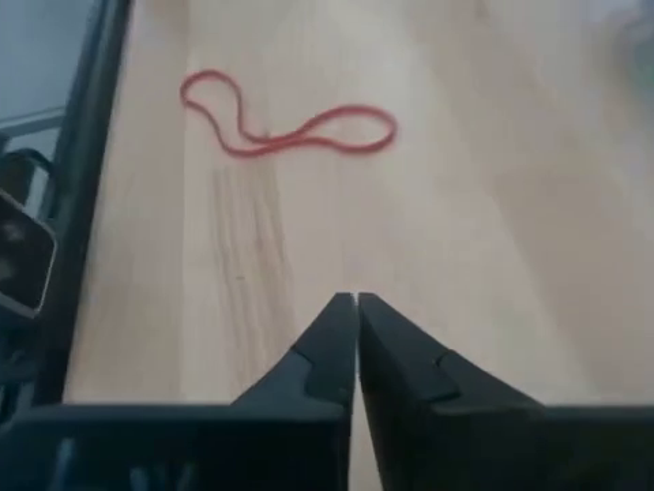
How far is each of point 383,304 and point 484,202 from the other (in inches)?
4.37

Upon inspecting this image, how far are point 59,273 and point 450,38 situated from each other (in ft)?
0.785

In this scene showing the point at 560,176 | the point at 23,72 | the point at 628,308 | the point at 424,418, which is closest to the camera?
the point at 424,418

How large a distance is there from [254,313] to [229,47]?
0.636 feet

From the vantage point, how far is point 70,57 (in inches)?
11.77

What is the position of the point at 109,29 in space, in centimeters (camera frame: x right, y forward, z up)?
(-15.9, 31.5, 15.8)

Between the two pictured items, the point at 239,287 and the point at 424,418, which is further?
the point at 239,287

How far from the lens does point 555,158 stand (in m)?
0.198

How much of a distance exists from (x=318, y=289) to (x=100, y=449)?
14.3 cm

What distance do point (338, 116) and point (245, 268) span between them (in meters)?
0.098

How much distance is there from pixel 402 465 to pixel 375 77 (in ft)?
0.705

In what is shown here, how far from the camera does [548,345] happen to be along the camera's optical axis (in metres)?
0.153

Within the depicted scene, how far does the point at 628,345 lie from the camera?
5.88 inches

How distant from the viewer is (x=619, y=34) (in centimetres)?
23.9

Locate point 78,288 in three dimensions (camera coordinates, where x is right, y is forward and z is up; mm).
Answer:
(-111, 193, -19)

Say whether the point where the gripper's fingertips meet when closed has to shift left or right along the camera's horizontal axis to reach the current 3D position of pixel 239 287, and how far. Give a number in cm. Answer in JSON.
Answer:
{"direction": "left", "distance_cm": 4.4}

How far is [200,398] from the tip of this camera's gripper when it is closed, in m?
0.081

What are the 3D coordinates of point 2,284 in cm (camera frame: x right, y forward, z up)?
(-12.0, 15.9, -1.4)

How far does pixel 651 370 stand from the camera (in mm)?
144

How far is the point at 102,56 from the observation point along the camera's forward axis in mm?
295

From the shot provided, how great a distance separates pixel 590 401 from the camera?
0.141m

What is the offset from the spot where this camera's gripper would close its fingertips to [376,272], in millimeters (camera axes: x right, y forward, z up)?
(12, 68, 8)

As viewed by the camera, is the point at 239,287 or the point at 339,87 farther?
the point at 339,87

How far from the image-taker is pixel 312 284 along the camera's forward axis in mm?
178

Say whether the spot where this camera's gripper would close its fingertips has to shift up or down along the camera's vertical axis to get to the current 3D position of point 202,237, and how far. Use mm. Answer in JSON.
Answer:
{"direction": "up", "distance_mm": 22}

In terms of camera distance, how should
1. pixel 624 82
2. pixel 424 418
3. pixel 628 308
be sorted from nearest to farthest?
pixel 424 418 → pixel 628 308 → pixel 624 82

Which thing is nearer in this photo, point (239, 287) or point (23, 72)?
point (239, 287)
